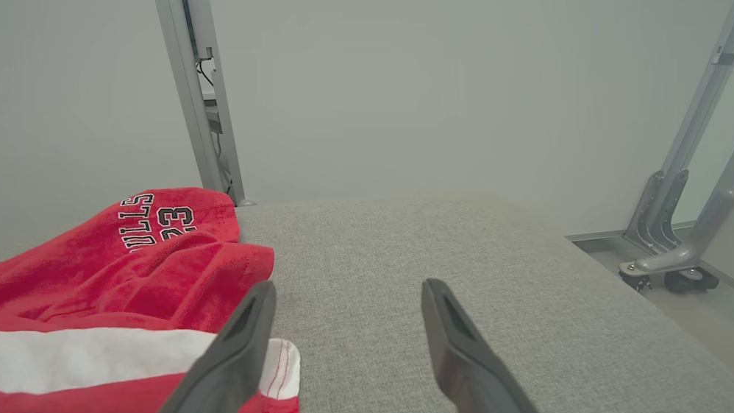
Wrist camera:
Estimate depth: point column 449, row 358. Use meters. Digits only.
0.082
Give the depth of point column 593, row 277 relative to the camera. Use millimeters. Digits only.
299
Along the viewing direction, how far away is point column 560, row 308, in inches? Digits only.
10.2
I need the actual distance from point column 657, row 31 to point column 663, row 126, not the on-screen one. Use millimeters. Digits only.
215
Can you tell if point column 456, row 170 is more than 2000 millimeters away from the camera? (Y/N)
N
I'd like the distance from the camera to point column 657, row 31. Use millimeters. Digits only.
759
